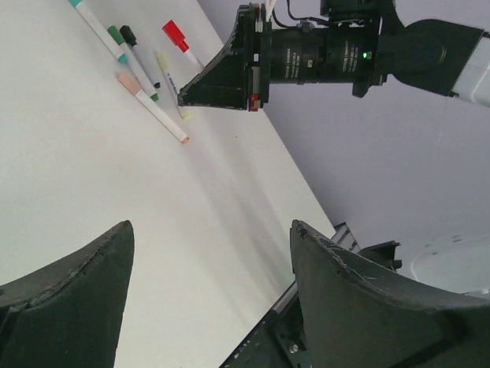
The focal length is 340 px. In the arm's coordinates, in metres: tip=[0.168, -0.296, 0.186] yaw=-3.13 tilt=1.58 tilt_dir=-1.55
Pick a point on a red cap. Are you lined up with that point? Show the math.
Red cap: pixel (171, 30)
Going straight down, the gripper lands at: (48, 327)
Gap right in the picture ~ -0.007 m, ignoring height (the point only appears right of the landing spot because of the viewpoint)
Gap up in the picture ~ 0.273 m
Picture right, in the arm's axes = (cos(yaw), sin(yaw)) = (cos(-3.13), sin(-3.13)) = (-1.000, -0.012)
Picture up, in the arm's axes = (-sin(yaw), cos(yaw)) = (0.012, -1.000)
Move = gap right * picture right + gap up * picture up = -0.007 * (-1.000, -0.012) + 0.273 * (0.012, -1.000) = (0.010, -0.273) m
Target = tip + move = (0.168, -0.296) + (0.010, -0.273) = (0.178, -0.569) m
Length of the move = sqrt(0.010**2 + (-0.273)**2) = 0.273 m
Lined up (within 0.02 m)? 0.273 >= 0.02, so no
